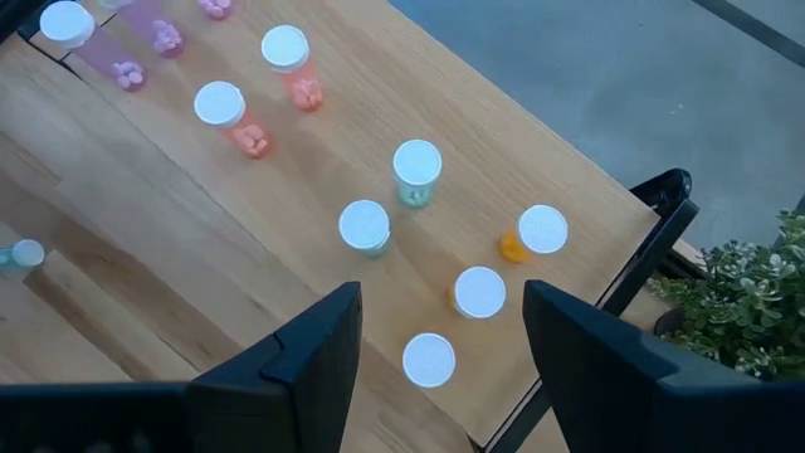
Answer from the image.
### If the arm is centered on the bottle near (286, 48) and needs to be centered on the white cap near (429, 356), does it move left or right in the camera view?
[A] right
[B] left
A

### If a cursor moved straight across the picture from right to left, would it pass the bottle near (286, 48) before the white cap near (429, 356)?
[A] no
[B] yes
A

